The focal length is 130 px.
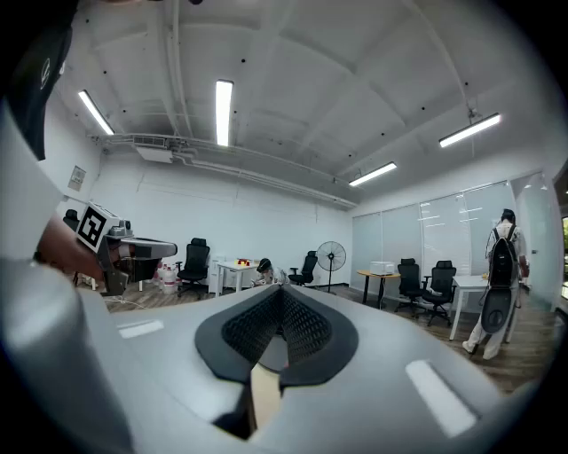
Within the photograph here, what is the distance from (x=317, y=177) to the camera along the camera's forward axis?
14.648ft

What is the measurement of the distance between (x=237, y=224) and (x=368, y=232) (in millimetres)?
4125

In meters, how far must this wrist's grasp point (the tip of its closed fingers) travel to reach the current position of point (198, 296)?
3.149

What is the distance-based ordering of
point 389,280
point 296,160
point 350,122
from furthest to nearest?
point 296,160
point 389,280
point 350,122

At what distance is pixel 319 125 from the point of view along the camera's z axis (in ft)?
8.893

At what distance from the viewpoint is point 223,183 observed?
3518 millimetres

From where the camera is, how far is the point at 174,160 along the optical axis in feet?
9.703

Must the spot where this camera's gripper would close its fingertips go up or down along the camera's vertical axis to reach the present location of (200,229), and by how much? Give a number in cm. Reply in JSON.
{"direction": "down", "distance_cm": 14.2}

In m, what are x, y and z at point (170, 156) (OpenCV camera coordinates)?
(-2.812, -1.631, 2.563)

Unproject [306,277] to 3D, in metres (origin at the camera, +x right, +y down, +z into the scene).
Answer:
(0.627, 1.495, 3.412)

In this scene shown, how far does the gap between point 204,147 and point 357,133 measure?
3.921 meters

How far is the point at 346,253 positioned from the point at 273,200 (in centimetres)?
321.1

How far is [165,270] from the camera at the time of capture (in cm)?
216.9

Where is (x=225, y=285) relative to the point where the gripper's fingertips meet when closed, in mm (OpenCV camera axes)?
(-1464, 1578, 2982)

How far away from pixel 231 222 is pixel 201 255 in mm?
1129

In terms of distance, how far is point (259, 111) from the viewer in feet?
8.033

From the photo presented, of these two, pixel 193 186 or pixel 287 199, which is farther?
pixel 287 199

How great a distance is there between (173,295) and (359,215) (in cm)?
580.8

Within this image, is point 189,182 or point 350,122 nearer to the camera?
point 350,122

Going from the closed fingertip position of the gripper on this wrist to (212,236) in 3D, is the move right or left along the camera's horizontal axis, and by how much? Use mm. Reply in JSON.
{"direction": "left", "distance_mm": 1799}

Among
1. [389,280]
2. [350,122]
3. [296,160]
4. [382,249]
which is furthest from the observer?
[296,160]

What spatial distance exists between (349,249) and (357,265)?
2.236 feet

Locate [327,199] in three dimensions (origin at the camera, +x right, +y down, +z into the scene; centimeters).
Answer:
(147.2, -73.0, 435.0)

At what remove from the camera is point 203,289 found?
2.736m

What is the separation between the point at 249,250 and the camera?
3454mm

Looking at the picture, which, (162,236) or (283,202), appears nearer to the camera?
(162,236)

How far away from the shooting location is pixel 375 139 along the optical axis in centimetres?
280.8
